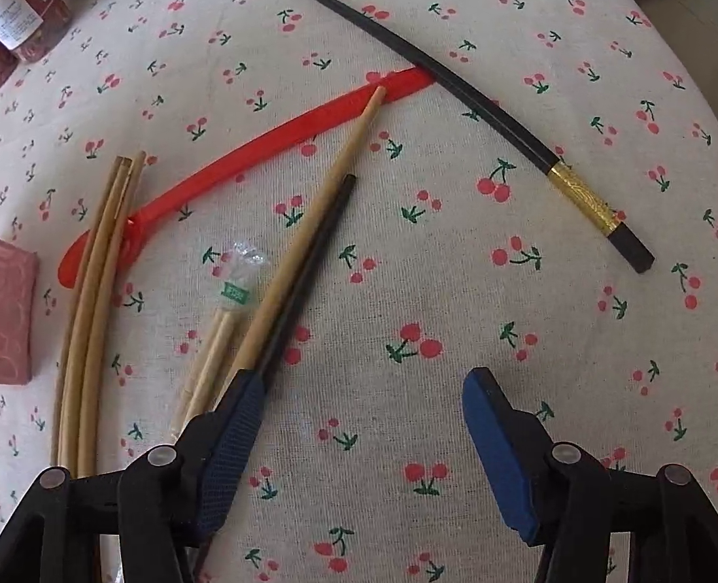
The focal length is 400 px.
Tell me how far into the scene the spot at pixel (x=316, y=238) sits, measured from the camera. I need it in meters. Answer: about 0.140 m
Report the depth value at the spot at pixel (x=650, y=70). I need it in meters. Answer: about 0.136 m
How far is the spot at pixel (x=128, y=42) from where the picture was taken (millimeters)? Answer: about 179 mm
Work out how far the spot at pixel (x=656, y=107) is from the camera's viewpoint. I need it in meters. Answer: about 0.132 m
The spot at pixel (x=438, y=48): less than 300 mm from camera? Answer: yes
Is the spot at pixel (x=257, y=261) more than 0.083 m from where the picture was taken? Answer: yes
